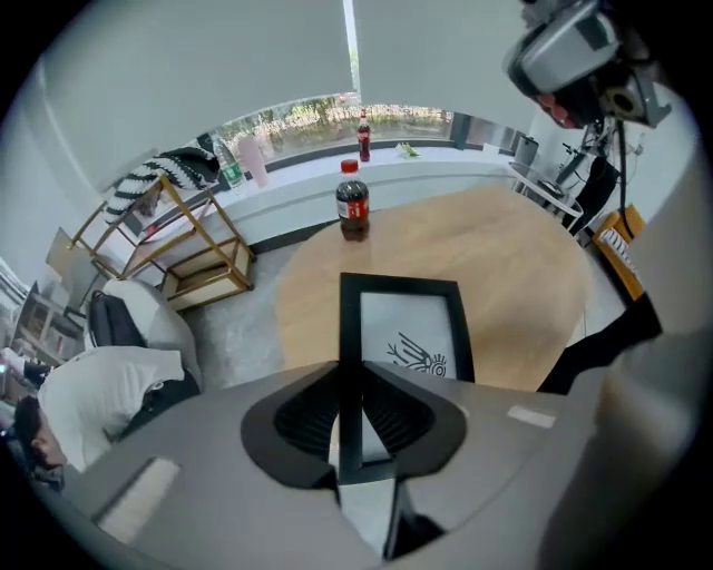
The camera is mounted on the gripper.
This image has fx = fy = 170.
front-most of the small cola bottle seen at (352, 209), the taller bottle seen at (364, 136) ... small cola bottle
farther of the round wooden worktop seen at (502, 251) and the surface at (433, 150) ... surface at (433, 150)
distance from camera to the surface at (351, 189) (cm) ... 26.6
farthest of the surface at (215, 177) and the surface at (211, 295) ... surface at (211, 295)
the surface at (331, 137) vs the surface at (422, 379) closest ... surface at (422, 379)
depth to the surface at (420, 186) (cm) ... 94.3
